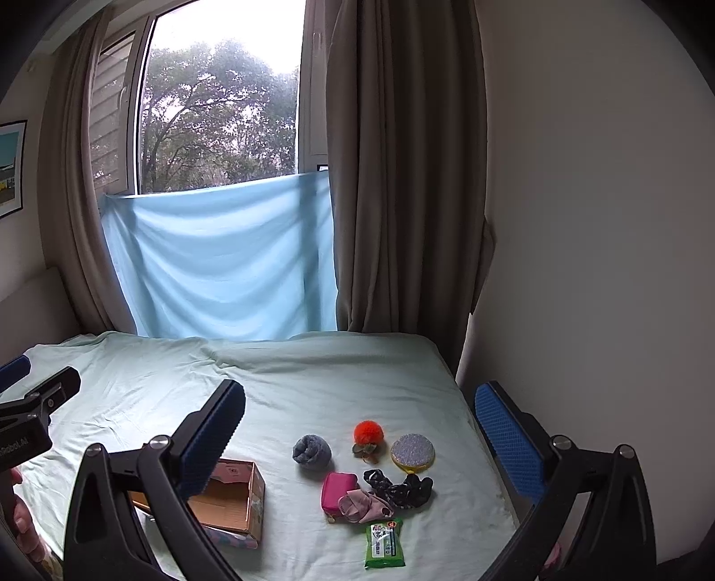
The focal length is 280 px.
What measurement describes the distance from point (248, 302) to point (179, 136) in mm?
858

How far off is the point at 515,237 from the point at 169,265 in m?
1.411

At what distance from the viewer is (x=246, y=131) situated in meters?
0.902

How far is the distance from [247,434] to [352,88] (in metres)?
1.066

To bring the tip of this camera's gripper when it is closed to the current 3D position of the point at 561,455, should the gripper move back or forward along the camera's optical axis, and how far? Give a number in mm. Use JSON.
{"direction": "back", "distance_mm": 73}

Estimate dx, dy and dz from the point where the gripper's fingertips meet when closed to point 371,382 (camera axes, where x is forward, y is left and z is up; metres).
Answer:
(0.690, -0.036, -0.206)

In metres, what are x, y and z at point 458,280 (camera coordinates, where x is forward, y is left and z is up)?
(1.011, -0.384, 0.089)

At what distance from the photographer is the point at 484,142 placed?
764 mm

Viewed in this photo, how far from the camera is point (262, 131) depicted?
913mm

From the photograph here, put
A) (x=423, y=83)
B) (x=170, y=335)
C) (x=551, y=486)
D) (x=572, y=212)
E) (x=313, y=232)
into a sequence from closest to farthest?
1. (x=551, y=486)
2. (x=572, y=212)
3. (x=423, y=83)
4. (x=313, y=232)
5. (x=170, y=335)

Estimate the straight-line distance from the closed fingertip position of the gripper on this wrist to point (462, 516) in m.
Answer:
0.546

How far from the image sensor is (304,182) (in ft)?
3.271

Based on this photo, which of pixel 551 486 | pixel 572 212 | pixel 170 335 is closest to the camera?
pixel 551 486

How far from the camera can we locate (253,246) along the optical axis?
1.073 meters

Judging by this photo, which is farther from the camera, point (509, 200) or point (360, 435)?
point (509, 200)

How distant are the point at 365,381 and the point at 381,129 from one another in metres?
0.796

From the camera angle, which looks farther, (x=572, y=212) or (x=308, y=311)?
(x=308, y=311)

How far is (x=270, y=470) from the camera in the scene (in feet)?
1.762

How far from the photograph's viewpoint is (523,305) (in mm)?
710

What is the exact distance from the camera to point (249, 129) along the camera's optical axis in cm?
90.0

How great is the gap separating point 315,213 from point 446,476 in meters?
1.005

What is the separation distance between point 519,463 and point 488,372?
945 mm

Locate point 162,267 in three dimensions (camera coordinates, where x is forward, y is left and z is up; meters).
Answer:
(1.050, 0.938, 0.174)

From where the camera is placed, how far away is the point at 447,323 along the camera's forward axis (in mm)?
1098

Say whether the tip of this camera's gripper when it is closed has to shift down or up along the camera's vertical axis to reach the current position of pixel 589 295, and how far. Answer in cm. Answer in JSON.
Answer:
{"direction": "up", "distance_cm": 5.4}

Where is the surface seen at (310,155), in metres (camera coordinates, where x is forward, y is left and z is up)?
(0.966, 0.194, 0.589)

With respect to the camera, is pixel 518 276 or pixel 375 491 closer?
pixel 375 491
